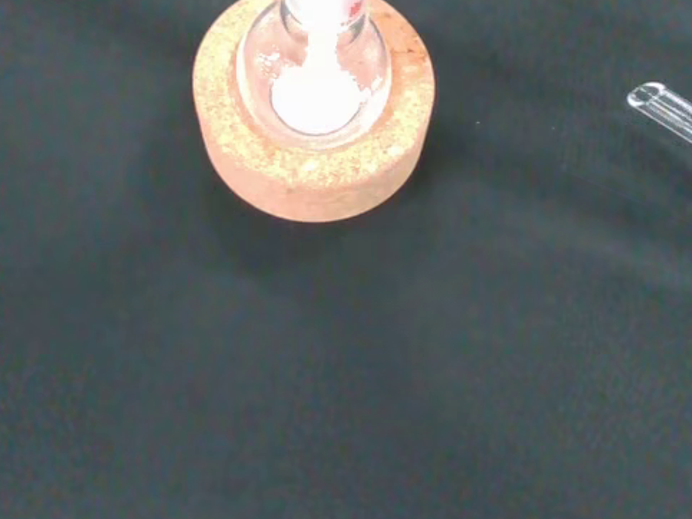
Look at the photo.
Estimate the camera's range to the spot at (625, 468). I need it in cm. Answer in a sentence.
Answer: The spot at (625, 468) is at a depth of 27.6 cm.
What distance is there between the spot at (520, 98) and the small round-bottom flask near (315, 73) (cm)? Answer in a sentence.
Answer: The small round-bottom flask near (315, 73) lies at a distance from the spot at (520, 98) of about 9.1 cm.
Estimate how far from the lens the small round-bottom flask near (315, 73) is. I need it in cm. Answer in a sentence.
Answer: The small round-bottom flask near (315, 73) lies at roughly 26.8 cm from the camera.
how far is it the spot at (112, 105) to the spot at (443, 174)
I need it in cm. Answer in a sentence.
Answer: The spot at (443, 174) lies at a distance from the spot at (112, 105) of about 11.9 cm.
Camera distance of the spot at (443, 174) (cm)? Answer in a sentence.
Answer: From the look of it, the spot at (443, 174) is 30.9 cm from the camera.
